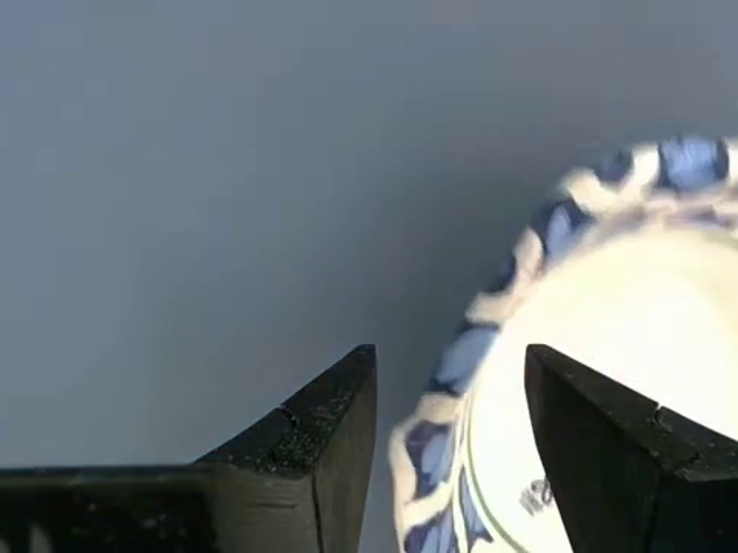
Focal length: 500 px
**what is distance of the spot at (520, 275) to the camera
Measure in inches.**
4.4

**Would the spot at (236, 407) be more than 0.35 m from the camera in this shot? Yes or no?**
no

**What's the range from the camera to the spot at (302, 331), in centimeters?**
15.2

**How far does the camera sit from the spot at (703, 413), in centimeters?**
16.8

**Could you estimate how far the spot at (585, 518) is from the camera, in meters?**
0.076

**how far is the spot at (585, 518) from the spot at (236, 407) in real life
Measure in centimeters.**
10.7

